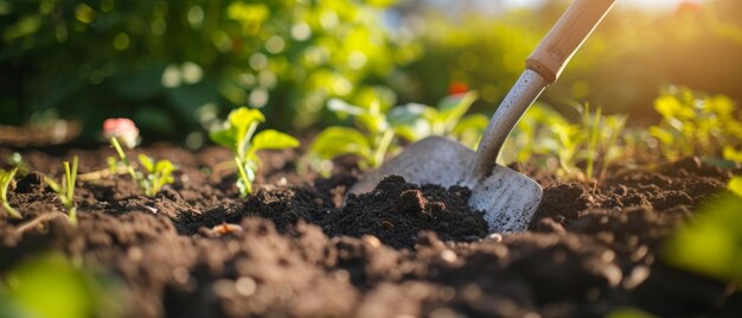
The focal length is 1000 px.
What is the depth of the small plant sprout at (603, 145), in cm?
87.9
